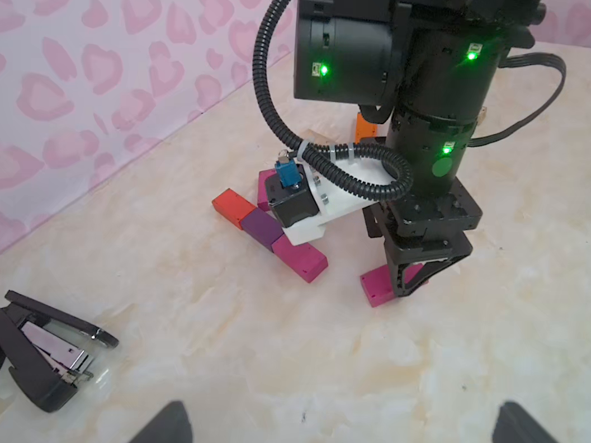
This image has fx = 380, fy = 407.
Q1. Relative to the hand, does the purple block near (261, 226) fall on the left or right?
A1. left

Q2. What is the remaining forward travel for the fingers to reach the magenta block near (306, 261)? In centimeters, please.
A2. 26.2

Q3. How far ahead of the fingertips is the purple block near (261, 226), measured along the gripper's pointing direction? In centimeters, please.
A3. 31.8

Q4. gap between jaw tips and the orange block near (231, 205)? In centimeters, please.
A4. 40.1

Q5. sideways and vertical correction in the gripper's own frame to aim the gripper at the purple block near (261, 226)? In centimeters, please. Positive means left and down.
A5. [9.2, 12.9]

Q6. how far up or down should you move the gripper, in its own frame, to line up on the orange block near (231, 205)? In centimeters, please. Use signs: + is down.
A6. 12.3

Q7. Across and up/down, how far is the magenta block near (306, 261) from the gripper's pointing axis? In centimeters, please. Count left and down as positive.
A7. [3.6, 13.6]

